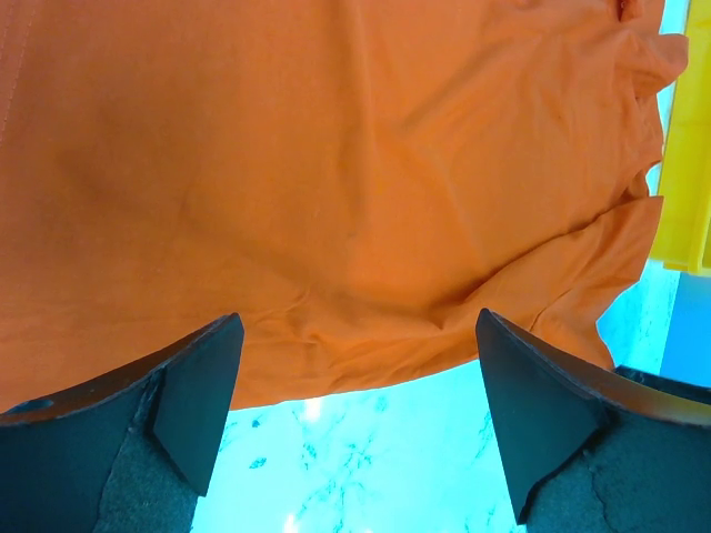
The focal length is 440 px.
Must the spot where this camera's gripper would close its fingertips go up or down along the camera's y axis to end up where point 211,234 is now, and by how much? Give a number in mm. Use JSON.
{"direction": "up", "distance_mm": 35}

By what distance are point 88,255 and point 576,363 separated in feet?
0.616

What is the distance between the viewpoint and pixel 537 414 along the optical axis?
9.7 centimetres

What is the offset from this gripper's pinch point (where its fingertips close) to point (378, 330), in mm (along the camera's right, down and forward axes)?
(12, 21, 128)

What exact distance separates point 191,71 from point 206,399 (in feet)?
0.510

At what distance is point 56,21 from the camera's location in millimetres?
166

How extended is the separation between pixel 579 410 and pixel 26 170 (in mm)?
201

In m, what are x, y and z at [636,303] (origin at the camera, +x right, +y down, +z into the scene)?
(0.366, 0.047, 0.576)

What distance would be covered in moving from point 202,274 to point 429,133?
176mm

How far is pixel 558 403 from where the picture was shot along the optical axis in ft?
0.286

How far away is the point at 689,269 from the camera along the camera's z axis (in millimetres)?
537

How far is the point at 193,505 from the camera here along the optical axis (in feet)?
0.352

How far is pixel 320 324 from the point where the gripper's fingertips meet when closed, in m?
0.109

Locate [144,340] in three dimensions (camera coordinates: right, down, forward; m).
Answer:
(-0.101, 0.034, 0.203)

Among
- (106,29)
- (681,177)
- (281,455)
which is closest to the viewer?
(106,29)

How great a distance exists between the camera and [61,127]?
0.562ft

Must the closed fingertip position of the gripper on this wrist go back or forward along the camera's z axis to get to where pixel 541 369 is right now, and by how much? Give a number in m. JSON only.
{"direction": "back", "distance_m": 0.055}

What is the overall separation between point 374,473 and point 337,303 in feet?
0.451

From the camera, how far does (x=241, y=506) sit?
248 mm

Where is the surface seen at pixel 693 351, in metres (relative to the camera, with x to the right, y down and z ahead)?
(0.524, 0.131, 0.678)

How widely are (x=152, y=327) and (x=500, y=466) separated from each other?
357 mm

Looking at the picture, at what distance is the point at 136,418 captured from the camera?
79mm

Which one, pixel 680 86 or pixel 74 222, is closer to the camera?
pixel 74 222

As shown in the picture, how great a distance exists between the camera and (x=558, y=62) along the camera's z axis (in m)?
0.382

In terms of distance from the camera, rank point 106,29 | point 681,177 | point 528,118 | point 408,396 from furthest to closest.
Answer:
point 681,177 > point 528,118 > point 408,396 > point 106,29

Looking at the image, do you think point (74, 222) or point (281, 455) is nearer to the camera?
point (74, 222)

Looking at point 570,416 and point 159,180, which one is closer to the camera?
point 570,416
